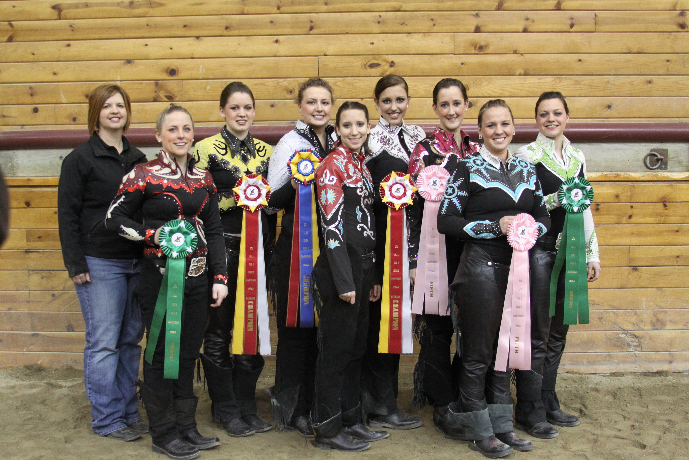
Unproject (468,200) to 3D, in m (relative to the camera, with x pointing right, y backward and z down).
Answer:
(0.59, -2.72, -0.14)

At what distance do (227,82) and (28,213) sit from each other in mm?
1574

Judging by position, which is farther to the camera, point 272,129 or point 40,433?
point 272,129

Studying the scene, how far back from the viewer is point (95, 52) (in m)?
3.86

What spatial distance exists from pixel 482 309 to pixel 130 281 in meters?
1.78

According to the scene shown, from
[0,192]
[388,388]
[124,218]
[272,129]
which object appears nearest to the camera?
[0,192]

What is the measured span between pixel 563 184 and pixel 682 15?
201cm

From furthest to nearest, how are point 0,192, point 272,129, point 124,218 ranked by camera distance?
point 272,129
point 124,218
point 0,192

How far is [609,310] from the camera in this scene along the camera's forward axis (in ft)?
12.5

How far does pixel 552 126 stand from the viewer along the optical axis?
3.02m

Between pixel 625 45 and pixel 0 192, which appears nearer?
pixel 0 192

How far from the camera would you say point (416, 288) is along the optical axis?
2939 millimetres

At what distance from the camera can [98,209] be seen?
9.37 feet

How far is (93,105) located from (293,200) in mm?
1101

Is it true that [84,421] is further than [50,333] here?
No

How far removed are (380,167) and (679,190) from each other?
2.20 metres

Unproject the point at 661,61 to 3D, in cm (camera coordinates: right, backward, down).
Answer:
(216, -387, -114)

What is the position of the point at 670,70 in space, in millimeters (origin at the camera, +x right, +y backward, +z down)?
(2219, -3867, -1083)

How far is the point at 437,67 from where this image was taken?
3838 millimetres

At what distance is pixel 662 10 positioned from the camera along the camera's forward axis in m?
3.87

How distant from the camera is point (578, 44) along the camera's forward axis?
387 cm

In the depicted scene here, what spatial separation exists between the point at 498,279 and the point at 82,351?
9.11ft

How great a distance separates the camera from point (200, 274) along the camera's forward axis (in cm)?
263
